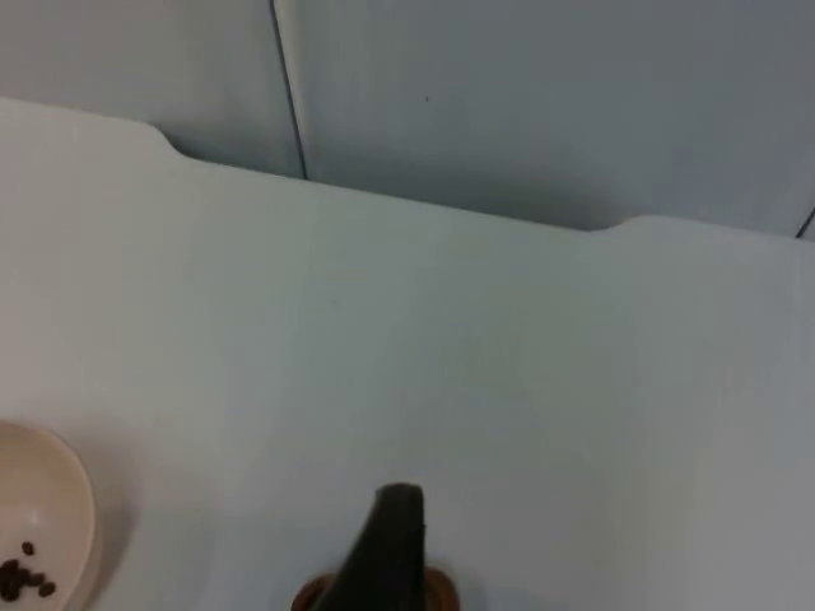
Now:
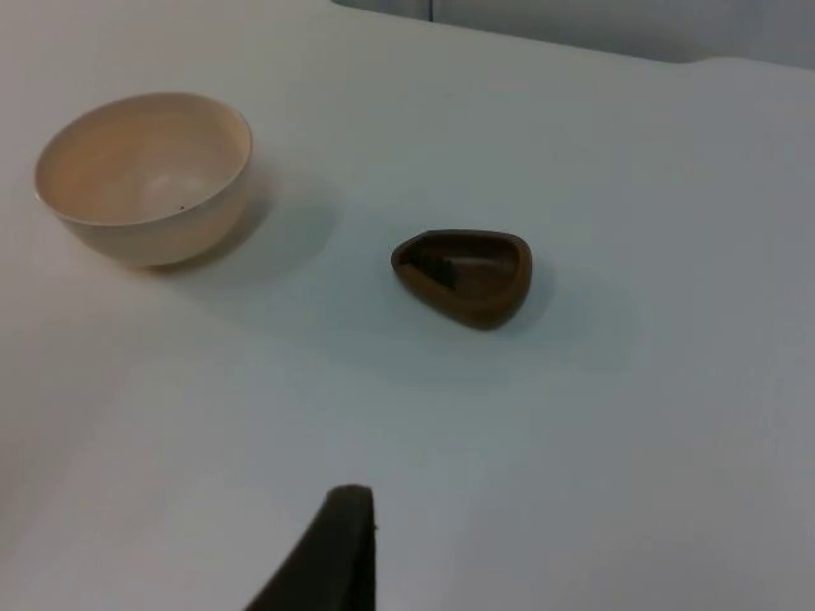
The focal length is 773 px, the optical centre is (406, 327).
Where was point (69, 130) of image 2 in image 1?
out of view
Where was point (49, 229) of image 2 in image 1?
out of view
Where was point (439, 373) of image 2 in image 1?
out of view
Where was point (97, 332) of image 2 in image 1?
out of view
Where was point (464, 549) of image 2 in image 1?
out of view
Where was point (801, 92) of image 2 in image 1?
[747, 299]
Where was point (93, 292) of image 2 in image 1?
out of view
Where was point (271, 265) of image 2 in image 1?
out of view
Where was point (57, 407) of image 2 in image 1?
out of view
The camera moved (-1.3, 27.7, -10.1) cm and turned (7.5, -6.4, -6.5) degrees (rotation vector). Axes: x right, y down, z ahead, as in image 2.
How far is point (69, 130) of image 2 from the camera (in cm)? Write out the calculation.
Match in image 1: out of view, so can't triangulate
Depth by eye ≈ 55.3 cm
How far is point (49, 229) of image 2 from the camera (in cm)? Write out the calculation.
Match in image 1: out of view, so can't triangulate
Depth by eye ≈ 58.7 cm
